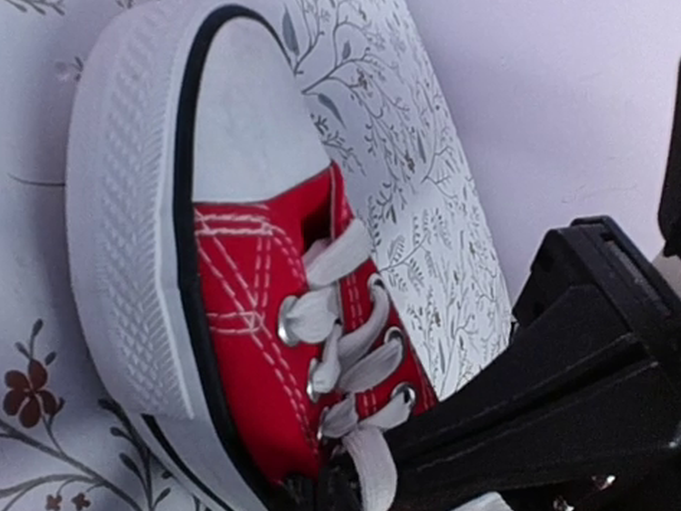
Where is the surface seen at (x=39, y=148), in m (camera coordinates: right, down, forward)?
(-0.068, -0.024, 0.094)

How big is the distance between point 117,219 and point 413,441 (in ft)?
0.24

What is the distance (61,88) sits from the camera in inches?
4.02

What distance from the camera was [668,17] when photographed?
1.567ft

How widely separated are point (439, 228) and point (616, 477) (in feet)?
0.98

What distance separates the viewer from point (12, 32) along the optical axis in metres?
0.09

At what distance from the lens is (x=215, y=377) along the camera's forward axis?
0.272ft

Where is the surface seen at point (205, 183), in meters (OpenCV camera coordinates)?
(-0.023, -0.012, 0.081)

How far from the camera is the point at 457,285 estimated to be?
39.0 centimetres

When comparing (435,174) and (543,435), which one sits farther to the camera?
(435,174)

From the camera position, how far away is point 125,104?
7.6 centimetres

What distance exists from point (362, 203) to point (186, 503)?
178 mm

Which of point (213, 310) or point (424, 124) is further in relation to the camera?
point (424, 124)

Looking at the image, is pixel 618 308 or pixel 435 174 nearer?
pixel 618 308

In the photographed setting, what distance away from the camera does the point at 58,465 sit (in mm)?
81

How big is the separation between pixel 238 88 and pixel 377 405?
8.3 cm

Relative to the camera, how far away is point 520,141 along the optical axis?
0.60m
